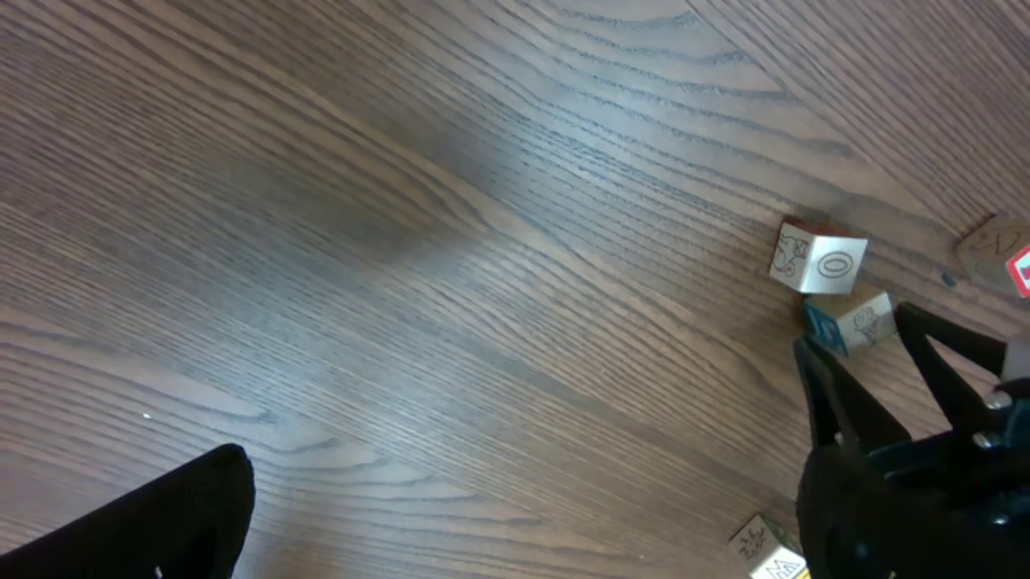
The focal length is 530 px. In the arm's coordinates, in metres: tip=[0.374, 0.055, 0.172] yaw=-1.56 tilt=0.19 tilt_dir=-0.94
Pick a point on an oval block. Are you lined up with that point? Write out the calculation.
Oval block: pixel (832, 262)
Going straight down, the gripper lands at: (461, 236)
Gap right in the image ≈ 0.185 m
Gap up in the image ≈ -0.011 m
Image right, in the arm's axes = (cos(yaw), sin(yaw)) = (cos(-1.56), sin(-1.56)) = (0.011, -1.000)
Image up, in the arm's axes = (-sin(yaw), cos(yaw)) = (1.000, 0.011)
Move = gap right · image right + gap up · image up = 0.185 · (0.011, -1.000) + (-0.011) · (1.000, 0.011) = (-0.009, -0.185) m
Target = tip + move = (0.374, 0.055) + (-0.009, -0.185) = (0.365, -0.130) m
Distance to move = √((-0.009)² + (-0.185)²) = 0.185 m
Lined up (within 0.02 m)? 0.185 ≥ 0.02, so no
